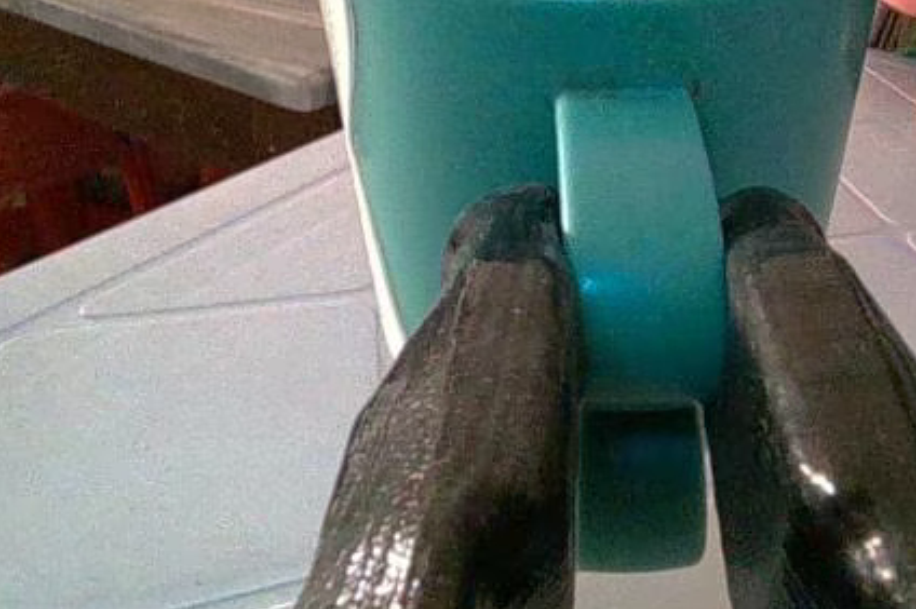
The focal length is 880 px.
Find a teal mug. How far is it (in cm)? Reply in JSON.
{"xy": [625, 24], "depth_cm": 9.3}
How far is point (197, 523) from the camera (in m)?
0.201
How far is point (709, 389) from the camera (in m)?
0.080
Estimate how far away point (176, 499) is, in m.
0.206
